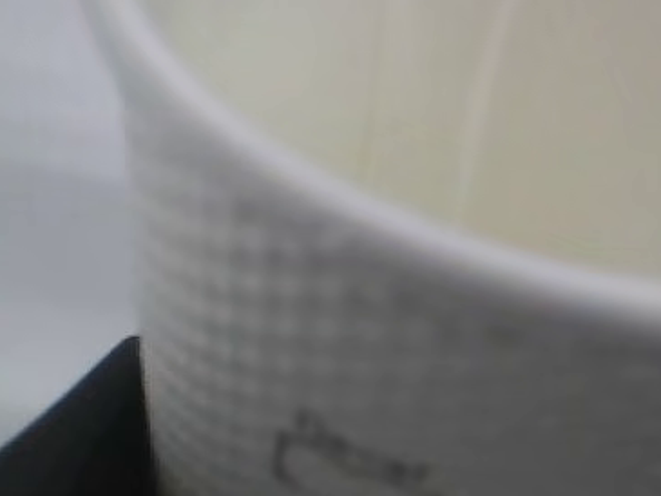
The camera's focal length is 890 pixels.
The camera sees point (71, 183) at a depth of 32.3 cm.
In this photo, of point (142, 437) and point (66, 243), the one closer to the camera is point (142, 437).
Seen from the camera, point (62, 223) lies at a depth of 30.8 cm.
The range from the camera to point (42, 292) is 28.3 cm.
